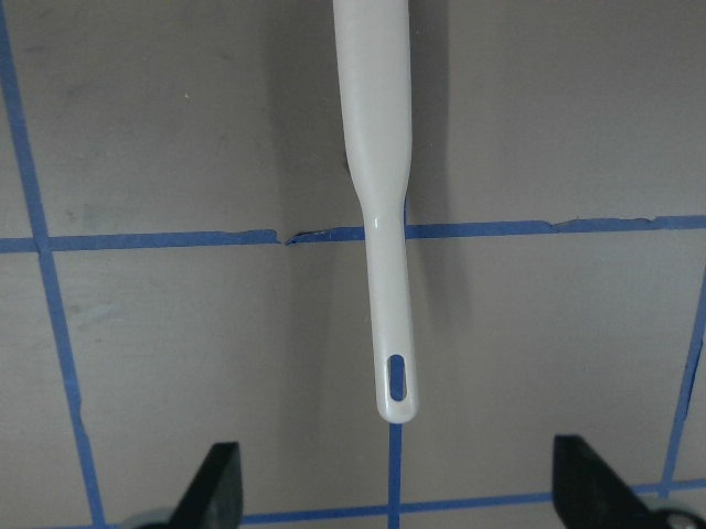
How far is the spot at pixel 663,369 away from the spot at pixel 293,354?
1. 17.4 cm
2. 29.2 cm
2.
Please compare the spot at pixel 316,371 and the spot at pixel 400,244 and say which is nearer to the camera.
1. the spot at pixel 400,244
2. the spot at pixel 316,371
1.
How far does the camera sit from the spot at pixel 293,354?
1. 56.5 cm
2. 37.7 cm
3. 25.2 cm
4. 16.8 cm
2.
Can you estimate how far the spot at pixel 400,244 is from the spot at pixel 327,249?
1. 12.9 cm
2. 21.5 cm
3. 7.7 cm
3.
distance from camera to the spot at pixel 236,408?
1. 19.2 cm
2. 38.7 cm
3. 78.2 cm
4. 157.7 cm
2.
